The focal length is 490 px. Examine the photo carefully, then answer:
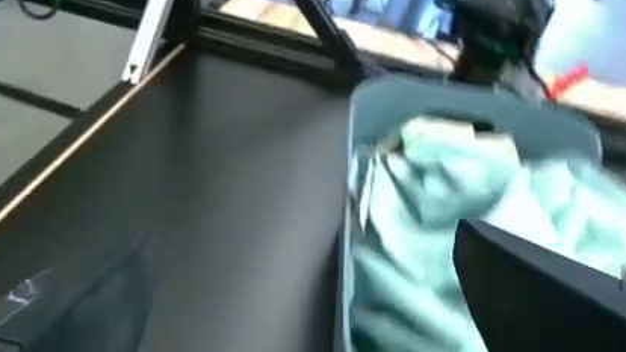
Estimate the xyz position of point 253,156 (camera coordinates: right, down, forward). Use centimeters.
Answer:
(-5.8, -1.9, 47.1)

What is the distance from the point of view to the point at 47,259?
350 millimetres

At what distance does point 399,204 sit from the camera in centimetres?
31.7

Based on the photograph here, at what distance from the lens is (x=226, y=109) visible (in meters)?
0.519

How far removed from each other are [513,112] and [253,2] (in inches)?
15.47

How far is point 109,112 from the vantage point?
0.481 m

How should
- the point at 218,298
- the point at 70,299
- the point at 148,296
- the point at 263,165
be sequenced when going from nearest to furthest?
the point at 70,299 < the point at 148,296 < the point at 218,298 < the point at 263,165

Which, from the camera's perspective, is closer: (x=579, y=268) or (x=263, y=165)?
(x=579, y=268)

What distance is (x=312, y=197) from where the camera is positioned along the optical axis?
0.443 metres

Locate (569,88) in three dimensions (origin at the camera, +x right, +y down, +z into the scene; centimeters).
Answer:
(33.8, -11.7, 67.6)

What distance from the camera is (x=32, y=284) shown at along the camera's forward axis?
0.071 meters

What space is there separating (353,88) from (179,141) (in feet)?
0.720

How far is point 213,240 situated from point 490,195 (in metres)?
0.207

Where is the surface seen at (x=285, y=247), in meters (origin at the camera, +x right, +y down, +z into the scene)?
(-0.023, 0.057, 0.397)

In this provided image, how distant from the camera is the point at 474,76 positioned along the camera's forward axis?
56.9 cm

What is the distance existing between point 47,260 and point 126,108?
19.5 centimetres

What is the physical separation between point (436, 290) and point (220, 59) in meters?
0.416

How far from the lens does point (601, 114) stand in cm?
62.9

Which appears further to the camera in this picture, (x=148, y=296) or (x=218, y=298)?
(x=218, y=298)

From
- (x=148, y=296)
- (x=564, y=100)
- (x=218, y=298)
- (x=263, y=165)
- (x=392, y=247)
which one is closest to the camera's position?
(x=148, y=296)

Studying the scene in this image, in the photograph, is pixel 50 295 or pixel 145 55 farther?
pixel 145 55

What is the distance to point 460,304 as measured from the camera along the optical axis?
0.879ft

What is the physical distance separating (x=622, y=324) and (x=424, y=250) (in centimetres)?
22.3
